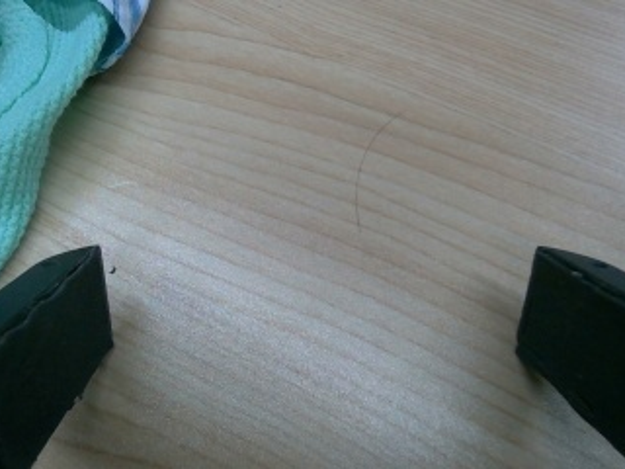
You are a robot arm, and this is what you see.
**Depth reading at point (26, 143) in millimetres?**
about 98 millimetres

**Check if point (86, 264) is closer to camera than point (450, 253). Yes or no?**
yes

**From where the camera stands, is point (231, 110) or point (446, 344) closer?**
point (446, 344)

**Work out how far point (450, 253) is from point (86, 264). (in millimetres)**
about 82 millimetres

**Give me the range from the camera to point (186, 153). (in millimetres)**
about 116 millimetres

